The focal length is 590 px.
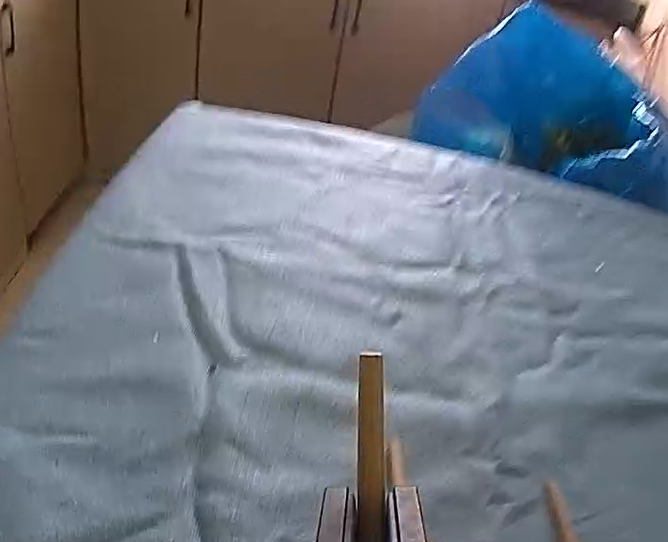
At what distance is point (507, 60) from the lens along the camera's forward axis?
0.755 m

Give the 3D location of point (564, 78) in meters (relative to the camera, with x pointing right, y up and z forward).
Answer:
(0.325, 0.288, 0.782)

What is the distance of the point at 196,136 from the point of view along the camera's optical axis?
546mm

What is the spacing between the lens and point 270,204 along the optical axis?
1.558 ft

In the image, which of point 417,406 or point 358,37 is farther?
point 358,37

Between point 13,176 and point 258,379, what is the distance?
1252 millimetres

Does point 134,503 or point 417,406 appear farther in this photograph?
point 417,406

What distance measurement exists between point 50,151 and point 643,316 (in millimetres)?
1499

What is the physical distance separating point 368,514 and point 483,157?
73.0cm

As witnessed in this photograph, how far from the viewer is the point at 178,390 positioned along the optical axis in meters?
0.321

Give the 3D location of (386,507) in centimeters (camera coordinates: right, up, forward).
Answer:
(1.0, -4.7, 11.2)

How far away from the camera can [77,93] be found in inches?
60.56

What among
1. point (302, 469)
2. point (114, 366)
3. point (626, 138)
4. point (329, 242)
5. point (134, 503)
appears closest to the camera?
point (134, 503)

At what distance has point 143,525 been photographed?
254 millimetres

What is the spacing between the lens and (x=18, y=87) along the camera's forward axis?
1.216 meters

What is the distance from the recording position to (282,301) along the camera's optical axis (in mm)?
390

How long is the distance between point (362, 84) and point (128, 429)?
133.3 cm

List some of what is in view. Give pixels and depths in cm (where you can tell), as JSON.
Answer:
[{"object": "wooden chopstick", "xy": [371, 421]}, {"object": "blue towel", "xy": [185, 382], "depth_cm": 32.5}]
